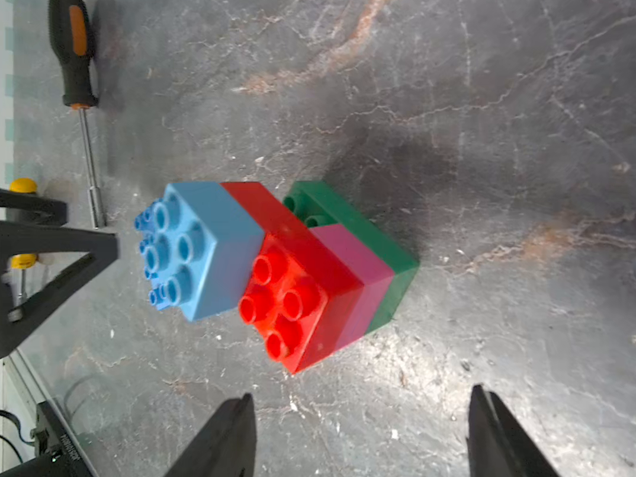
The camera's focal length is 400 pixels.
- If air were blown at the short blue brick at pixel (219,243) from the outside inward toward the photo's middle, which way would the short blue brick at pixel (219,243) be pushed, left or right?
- right
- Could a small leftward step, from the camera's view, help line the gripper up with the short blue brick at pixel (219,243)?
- yes
